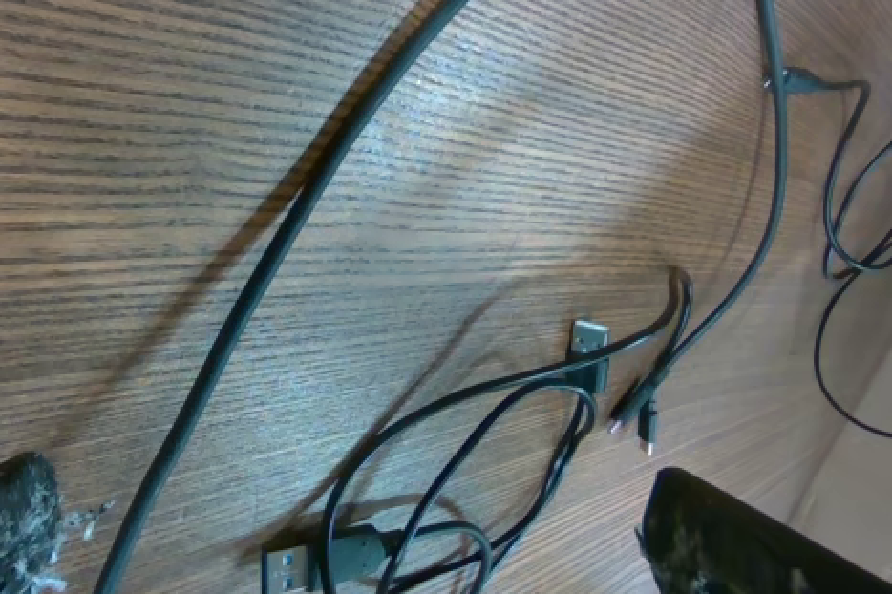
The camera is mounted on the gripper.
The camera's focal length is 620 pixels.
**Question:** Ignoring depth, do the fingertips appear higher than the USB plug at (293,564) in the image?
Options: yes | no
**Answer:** yes

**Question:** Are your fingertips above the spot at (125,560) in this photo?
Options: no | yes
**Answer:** yes

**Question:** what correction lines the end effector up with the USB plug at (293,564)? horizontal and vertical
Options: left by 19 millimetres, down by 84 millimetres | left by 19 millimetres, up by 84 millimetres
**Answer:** left by 19 millimetres, down by 84 millimetres

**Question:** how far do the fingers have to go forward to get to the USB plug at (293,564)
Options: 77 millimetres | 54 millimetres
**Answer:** 54 millimetres

